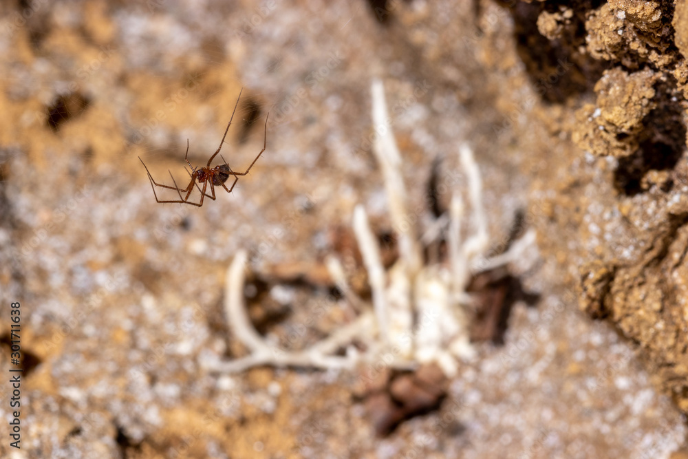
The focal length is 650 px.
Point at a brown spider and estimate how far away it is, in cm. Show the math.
Position in the image: (207, 172)
Opposite edges: (160, 202), (266, 133)
Size in pixels = sqrt((266 - 160)^2 + (202 - 133)^2) = 126 px
True size: about 1.1 cm
Distance from the camera = focal length * true size / size in pixels = 650 * 1.1 / 126 = 5.7 cm
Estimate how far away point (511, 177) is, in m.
0.073
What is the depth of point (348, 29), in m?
0.077
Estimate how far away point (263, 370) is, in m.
0.066
